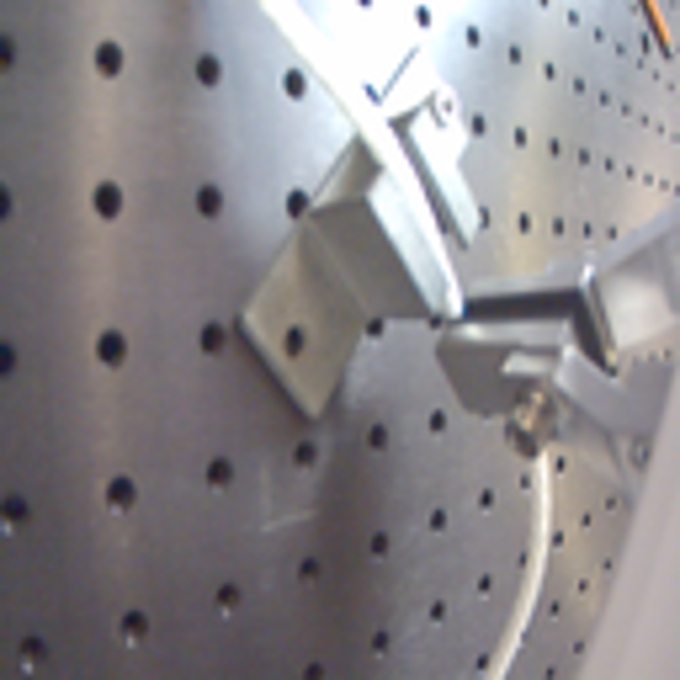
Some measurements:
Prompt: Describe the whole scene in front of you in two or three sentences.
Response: A shiny metal surface covered in a regular grid of dark holes fills most of the view. Grey angular metal parts sit in front of it, with a white cable running across them and a thin pale cable hanging down from a brassy part. The picture is blurry, with a bright glare near the top.

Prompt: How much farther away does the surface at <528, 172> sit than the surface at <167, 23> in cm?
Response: about 8.3 centimeters

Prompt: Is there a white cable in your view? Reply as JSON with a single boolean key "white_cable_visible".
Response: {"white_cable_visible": true}

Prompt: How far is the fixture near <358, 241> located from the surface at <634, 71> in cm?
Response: about 22.3 centimeters

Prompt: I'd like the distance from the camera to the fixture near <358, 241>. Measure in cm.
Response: about 13.4 centimeters

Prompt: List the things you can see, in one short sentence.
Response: I can see a metal surface with rows of holes, grey angled metal pieces, a white cable, a brassy connector-like part and a bit of something orange.

